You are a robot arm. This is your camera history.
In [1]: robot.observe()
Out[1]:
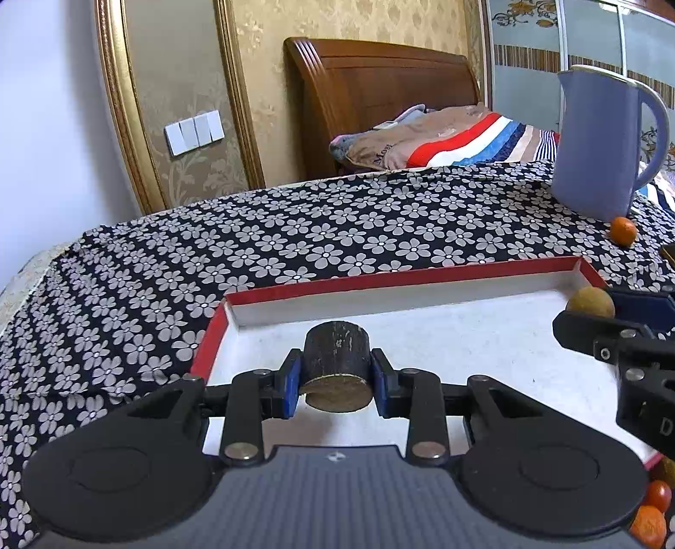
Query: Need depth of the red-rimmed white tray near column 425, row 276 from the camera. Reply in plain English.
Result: Looks like 24.1 cm.
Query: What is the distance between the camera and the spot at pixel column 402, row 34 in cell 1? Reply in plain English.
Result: It's 139.6 cm away.
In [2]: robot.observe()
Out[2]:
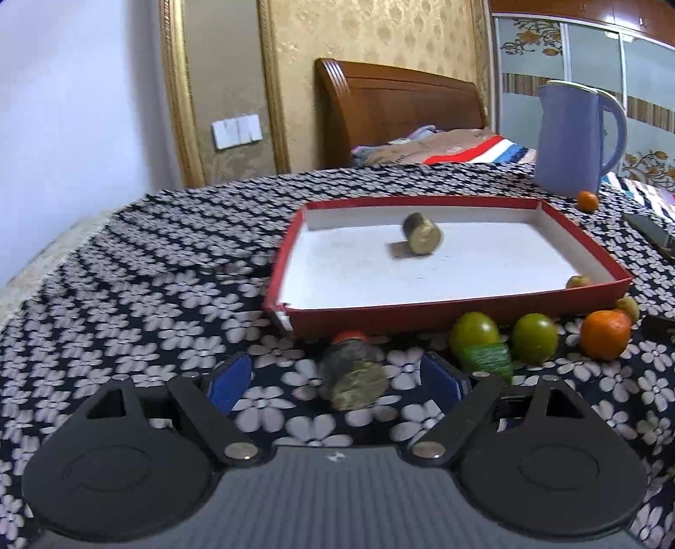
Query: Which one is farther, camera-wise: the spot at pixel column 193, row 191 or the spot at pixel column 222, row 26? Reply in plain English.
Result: The spot at pixel column 222, row 26 is deeper.
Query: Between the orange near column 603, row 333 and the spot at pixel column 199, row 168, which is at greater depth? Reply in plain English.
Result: My answer is the spot at pixel column 199, row 168.
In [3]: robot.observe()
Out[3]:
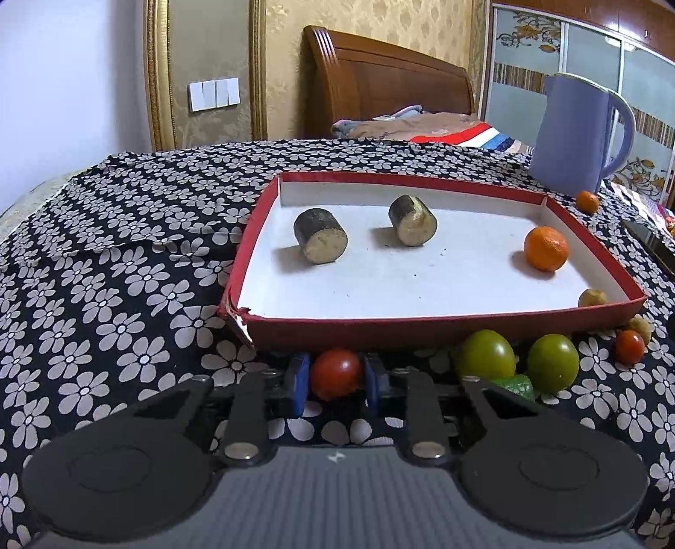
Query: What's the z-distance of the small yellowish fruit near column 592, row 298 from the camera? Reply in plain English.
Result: Roughly 19.0 cm.
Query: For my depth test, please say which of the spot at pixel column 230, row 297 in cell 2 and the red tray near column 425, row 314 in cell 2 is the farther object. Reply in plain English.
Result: The spot at pixel column 230, row 297 in cell 2 is deeper.
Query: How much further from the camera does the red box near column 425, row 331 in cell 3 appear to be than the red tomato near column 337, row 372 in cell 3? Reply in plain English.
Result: It's 2.8 cm deeper.
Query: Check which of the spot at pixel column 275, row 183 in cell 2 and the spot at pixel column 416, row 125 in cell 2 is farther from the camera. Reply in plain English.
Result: Looks like the spot at pixel column 416, row 125 in cell 2.
